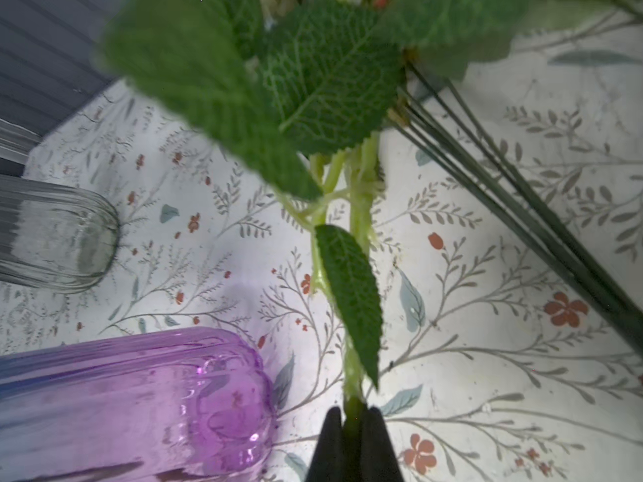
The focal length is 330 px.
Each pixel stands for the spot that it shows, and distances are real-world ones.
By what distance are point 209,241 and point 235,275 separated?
45mm

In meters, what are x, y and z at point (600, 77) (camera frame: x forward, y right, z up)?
(0.139, 0.128, 0.071)

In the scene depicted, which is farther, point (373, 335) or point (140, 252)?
point (140, 252)

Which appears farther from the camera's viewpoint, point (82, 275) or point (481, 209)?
point (82, 275)

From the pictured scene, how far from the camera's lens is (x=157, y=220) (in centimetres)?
34.3

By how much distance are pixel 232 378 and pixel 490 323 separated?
0.137m

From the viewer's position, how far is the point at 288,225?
237 millimetres

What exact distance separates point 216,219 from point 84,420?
164 mm

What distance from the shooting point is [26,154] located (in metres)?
0.690

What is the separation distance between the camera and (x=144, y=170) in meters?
0.382

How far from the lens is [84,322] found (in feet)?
1.268

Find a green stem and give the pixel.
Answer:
[361, 194]

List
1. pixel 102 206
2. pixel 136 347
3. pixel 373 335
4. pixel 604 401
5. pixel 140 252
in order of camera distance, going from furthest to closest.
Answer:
1. pixel 102 206
2. pixel 140 252
3. pixel 136 347
4. pixel 604 401
5. pixel 373 335

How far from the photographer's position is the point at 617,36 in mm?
138

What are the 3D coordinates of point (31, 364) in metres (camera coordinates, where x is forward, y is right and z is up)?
(0.149, -0.116, -0.047)

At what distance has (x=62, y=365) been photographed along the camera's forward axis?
0.153 meters

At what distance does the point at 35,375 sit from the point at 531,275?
0.689ft

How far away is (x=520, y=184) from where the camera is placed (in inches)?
5.93
